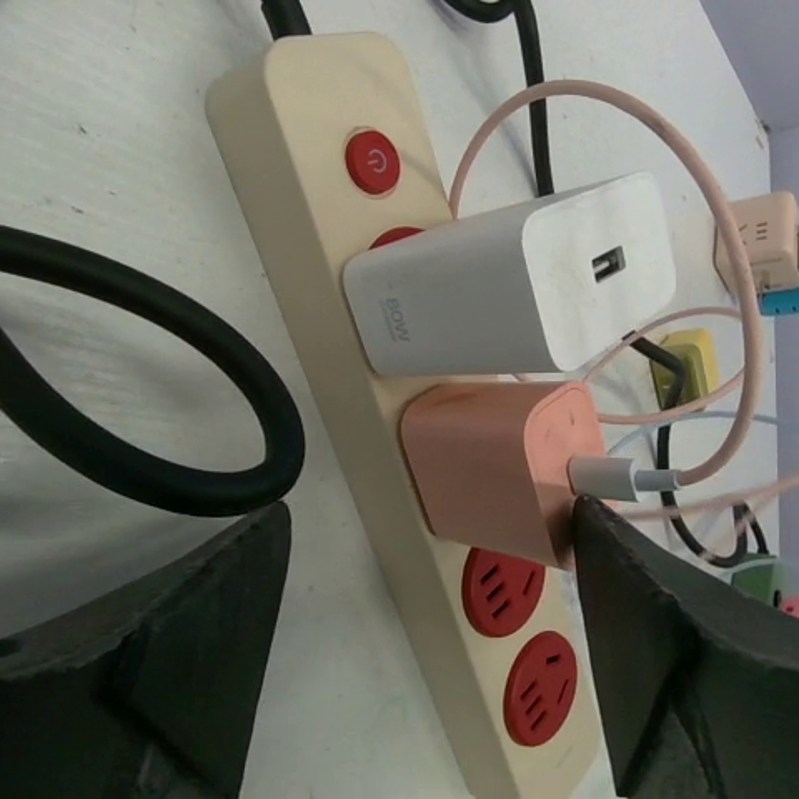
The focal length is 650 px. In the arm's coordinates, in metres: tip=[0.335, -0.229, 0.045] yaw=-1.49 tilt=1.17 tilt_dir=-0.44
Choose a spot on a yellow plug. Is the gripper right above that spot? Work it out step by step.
Yellow plug: at (694, 345)
Spot straight below the gripper: (303, 502)
Offset right in the image ≈ 0.265 m
Offset up in the image ≈ 0.079 m
Image right, in the arm's axes = (cos(yaw), sin(yaw)) = (cos(-1.49), sin(-1.49)) = (0.081, -0.997)
Image up, in the arm's axes = (-sin(yaw), cos(yaw)) = (0.997, 0.081)
Move = offset right · image right + offset up · image up = 0.265 · (0.081, -0.997) + 0.079 · (0.997, 0.081) = (0.100, -0.258) m
New position = tip + move = (0.335, -0.229) + (0.100, -0.258) = (0.435, -0.487) m
Distance to move = √(0.100² + (-0.258)²) = 0.277 m
Lined up (within 0.02 m)? 0.277 ≥ 0.02, so no
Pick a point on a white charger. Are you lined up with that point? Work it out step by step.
White charger: at (531, 287)
Spot straight below the gripper: (303, 502)
Offset right in the image ≈ -0.015 m, after correcting for the viewing angle (in raw pixels, the point is right of the landing spot)
Offset up in the image ≈ 0.043 m
Image right, in the arm's axes = (cos(yaw), sin(yaw)) = (cos(-1.49), sin(-1.49)) = (0.081, -0.997)
Image up, in the arm's axes = (-sin(yaw), cos(yaw)) = (0.997, 0.081)
Move = offset right · image right + offset up · image up = -0.015 · (0.081, -0.997) + 0.043 · (0.997, 0.081) = (0.042, 0.018) m
New position = tip + move = (0.335, -0.229) + (0.042, 0.018) = (0.377, -0.211) m
Distance to move = √(0.042² + 0.018²) = 0.046 m
Lined up (within 0.02 m)? 0.046 ≥ 0.02, so no
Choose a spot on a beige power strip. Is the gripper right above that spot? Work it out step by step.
Beige power strip: at (320, 190)
Spot straight below the gripper: (303, 502)
Offset right in the image ≈ -0.019 m, after correcting for the viewing angle (in raw pixels, the point is right of the landing spot)
Offset up in the image ≈ 0.075 m
Image right, in the arm's axes = (cos(yaw), sin(yaw)) = (cos(-1.49), sin(-1.49)) = (0.081, -0.997)
Image up, in the arm's axes = (-sin(yaw), cos(yaw)) = (0.997, 0.081)
Move = offset right · image right + offset up · image up = -0.019 · (0.081, -0.997) + 0.075 · (0.997, 0.081) = (0.073, 0.025) m
New position = tip + move = (0.335, -0.229) + (0.073, 0.025) = (0.408, -0.204) m
Distance to move = √(0.073² + 0.025²) = 0.077 m
Lined up (within 0.02 m)? 0.077 ≥ 0.02, so no
